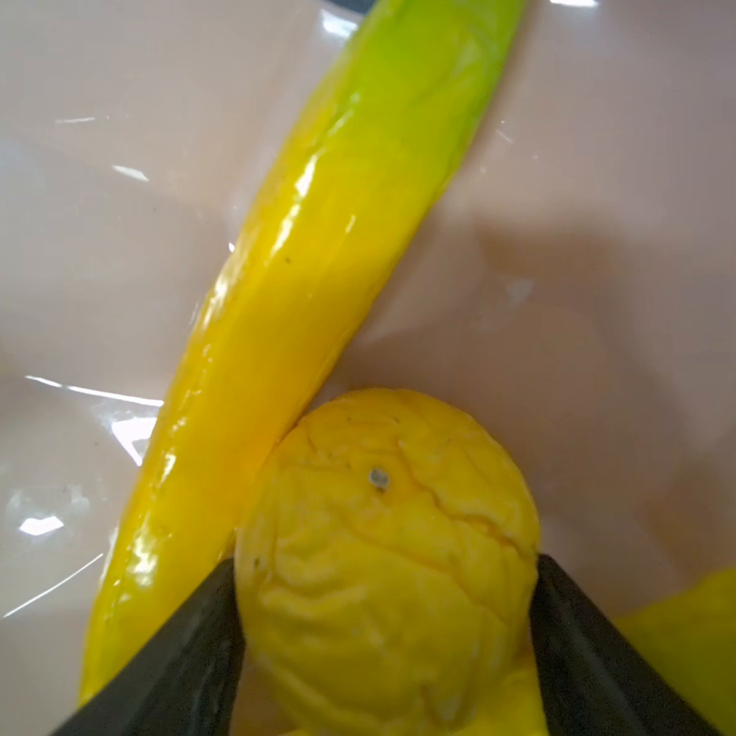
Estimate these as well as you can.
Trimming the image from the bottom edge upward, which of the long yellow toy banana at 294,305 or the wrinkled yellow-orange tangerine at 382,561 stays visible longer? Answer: the long yellow toy banana
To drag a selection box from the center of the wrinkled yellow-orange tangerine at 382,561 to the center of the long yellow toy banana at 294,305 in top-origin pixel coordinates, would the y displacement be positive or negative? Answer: negative
